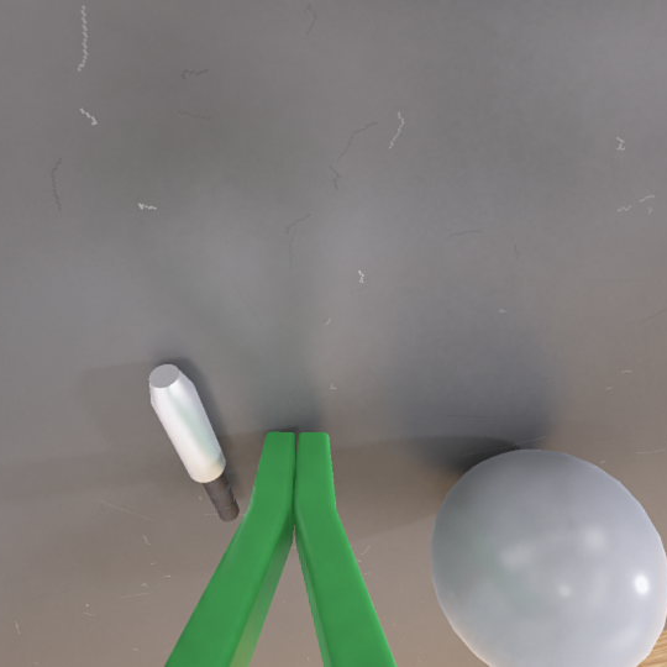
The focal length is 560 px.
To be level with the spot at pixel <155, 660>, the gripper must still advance 2.6 centimetres.
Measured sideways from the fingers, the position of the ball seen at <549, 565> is 6.4 centimetres to the right.
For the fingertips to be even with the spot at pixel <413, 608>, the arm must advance 4.9 centimetres.
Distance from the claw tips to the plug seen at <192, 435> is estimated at 3.6 centimetres.
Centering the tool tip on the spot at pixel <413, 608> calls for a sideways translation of 5.3 centimetres to the right.
